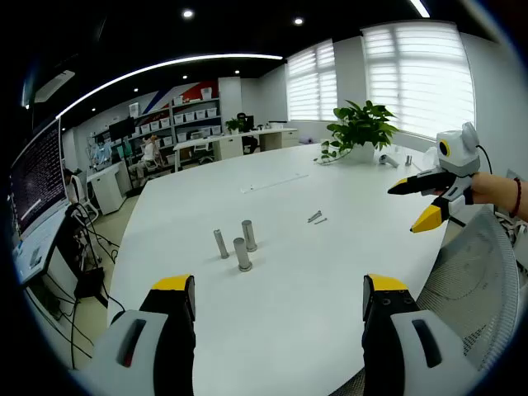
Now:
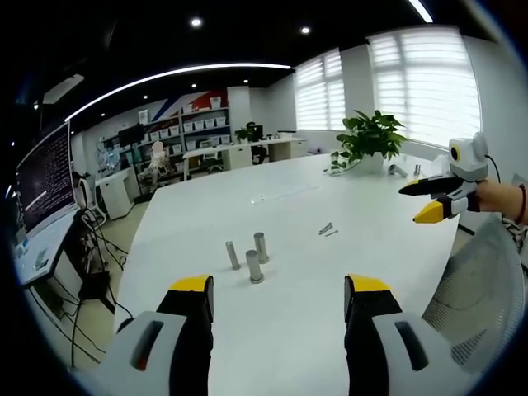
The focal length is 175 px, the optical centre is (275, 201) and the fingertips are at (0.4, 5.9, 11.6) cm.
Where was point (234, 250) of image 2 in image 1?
[222, 239]
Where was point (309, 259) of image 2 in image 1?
[298, 247]
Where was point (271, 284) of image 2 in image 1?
[259, 272]
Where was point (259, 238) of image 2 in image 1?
[247, 226]
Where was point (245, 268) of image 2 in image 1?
[233, 256]
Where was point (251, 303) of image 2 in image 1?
[239, 291]
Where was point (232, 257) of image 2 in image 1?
[220, 246]
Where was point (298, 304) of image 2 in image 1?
[286, 291]
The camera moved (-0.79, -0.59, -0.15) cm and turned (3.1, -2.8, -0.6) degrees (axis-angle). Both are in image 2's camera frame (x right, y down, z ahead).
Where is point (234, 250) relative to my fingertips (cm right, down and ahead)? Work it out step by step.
Match in image 1: (222, 239)
Lens distortion: small
Corrected for the turn = (222, 239) rotated by (-3.1, 2.8, 0.6) degrees = (230, 248)
Shift in x = 230 - 234 = -4 px, too small to triangulate
Estimated depth ≈ 31.6 cm
Right of the camera ≈ -7.9 cm
Down from the camera ≈ 9.4 cm
From the fingertips = (right, down, depth) - fingertips = (-7.9, 9.4, 31.6) - (0.4, 5.9, 11.6) = (-8.3, 3.5, 20.0) cm
Between the fingers? no
